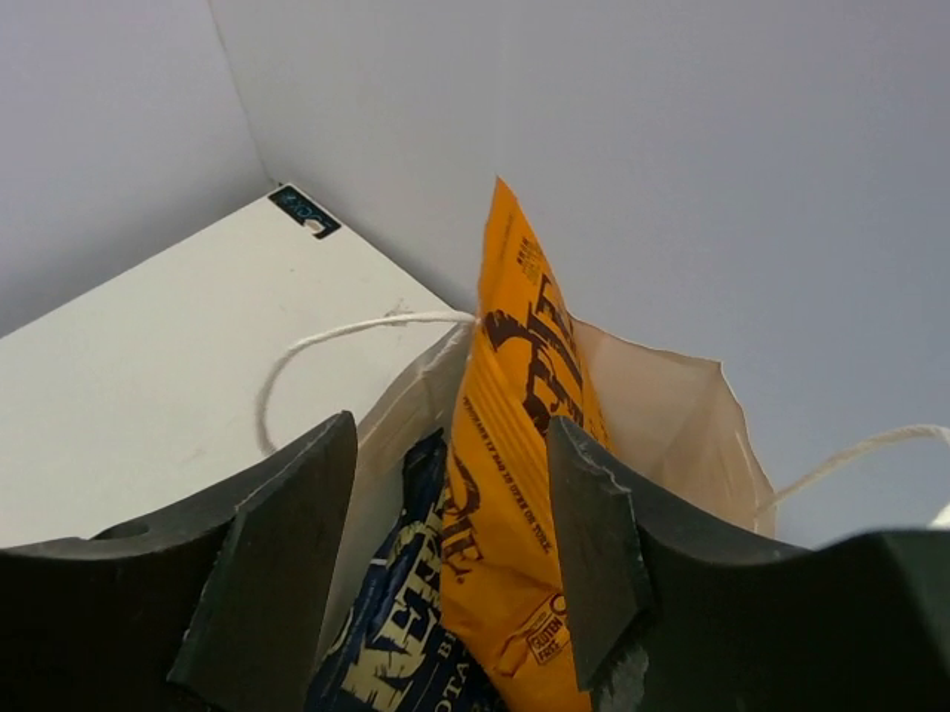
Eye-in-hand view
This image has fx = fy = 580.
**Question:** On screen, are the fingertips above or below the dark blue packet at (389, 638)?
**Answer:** above

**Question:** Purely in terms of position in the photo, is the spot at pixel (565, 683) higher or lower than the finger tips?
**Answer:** lower

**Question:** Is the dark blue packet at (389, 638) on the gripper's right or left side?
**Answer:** left

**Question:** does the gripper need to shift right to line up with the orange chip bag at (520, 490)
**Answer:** yes

